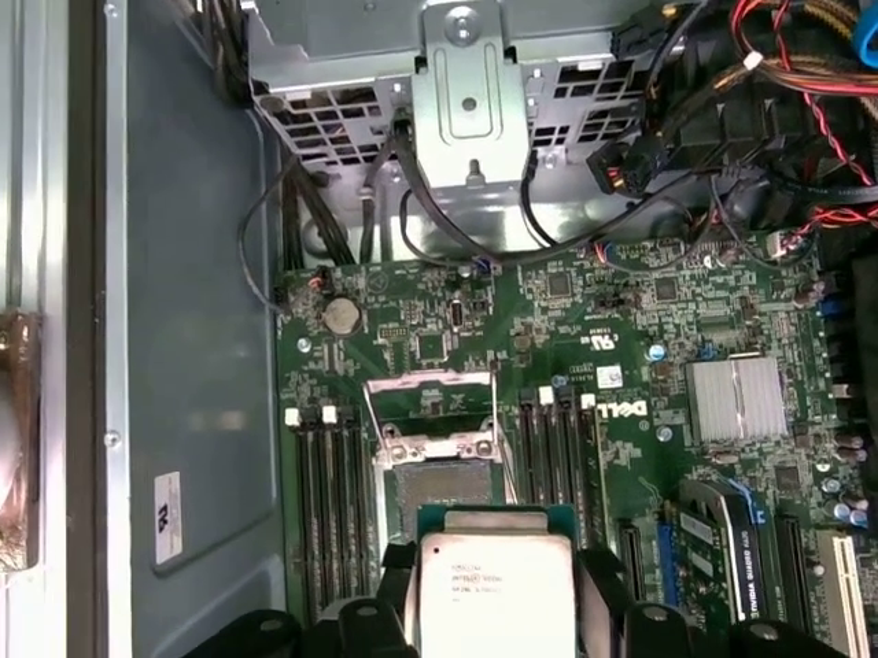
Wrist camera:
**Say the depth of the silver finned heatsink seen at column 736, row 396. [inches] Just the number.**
11.1

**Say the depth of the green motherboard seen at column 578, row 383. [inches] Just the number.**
11.7

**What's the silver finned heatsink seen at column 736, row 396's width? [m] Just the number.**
0.046

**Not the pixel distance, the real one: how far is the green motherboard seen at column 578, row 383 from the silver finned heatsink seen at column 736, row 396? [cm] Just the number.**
8.1

